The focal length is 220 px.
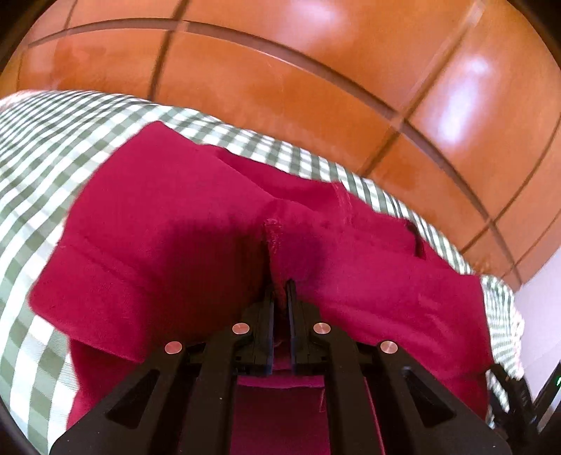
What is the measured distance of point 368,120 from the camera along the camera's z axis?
27.2 centimetres

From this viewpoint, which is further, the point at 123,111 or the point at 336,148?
the point at 336,148

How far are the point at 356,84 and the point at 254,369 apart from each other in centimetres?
33.1

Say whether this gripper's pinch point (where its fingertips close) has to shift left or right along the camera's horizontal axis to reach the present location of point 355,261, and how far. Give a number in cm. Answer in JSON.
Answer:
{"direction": "right", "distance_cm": 5.2}

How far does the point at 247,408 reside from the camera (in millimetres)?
88

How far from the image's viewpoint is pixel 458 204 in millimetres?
335

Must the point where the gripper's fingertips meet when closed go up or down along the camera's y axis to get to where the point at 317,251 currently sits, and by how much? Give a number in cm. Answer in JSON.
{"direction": "up", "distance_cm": 2.1}

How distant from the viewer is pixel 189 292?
9.6 centimetres

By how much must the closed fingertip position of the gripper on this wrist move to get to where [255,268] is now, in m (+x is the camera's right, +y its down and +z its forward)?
(-0.014, -0.013, -0.012)

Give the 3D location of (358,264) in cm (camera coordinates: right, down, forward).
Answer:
(5.4, 2.4, 14.1)

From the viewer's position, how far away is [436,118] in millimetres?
239

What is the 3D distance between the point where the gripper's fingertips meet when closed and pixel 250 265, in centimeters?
2.6

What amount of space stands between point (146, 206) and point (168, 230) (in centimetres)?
1.9

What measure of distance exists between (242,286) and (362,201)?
0.206 meters

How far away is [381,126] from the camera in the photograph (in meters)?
0.275

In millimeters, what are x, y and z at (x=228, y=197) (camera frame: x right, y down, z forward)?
(-32, -20, 128)

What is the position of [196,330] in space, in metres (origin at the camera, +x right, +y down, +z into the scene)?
(-0.041, 0.049, 0.091)

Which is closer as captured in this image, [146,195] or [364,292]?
[146,195]

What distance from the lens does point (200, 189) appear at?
11.8 cm

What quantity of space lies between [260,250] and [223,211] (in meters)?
0.031

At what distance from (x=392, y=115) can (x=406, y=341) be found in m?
0.299

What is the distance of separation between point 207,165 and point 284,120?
0.692 feet

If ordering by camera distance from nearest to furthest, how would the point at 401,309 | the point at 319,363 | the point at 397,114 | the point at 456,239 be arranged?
the point at 319,363, the point at 401,309, the point at 397,114, the point at 456,239

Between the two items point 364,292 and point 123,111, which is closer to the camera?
point 364,292

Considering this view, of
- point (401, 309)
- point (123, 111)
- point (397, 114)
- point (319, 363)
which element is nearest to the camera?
point (319, 363)

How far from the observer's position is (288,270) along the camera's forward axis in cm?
12.3

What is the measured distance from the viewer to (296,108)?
10.97 inches
